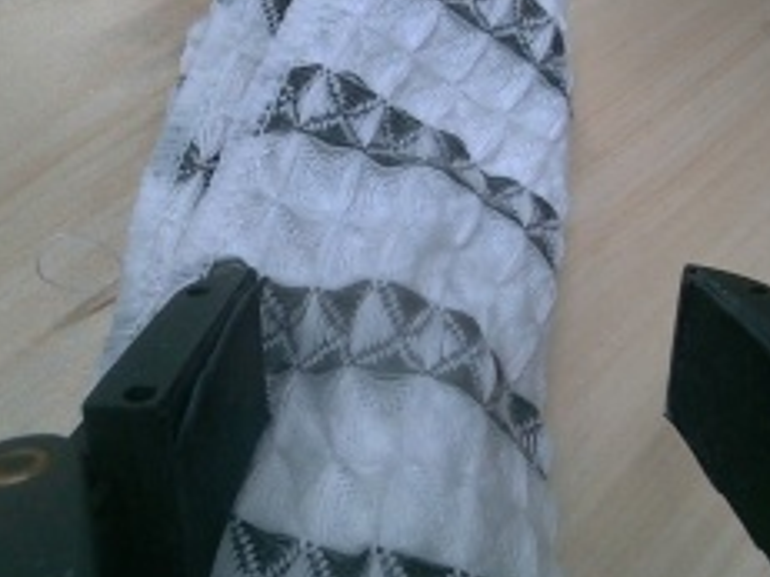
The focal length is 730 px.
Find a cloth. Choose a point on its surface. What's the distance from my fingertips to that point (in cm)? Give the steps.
Where the fingertips would meet: at (461, 321), depth ≈ 11.4 cm
Cloth: at (378, 308), depth ≈ 10.5 cm
Forward = object depth - fingertip depth = 10.5 - 11.4 = -0.9 cm
Right of the fingertips ≈ -1.3 cm
Down from the fingertips ≈ -0.2 cm
Straight-line distance = sqrt(forward^2 + right^2 + down^2) = sqrt((-0.9)^2 + (-1.3)^2 + (-0.2)^2) = 1.6 cm
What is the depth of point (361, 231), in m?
0.11
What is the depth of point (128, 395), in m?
0.07
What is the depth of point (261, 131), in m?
0.12
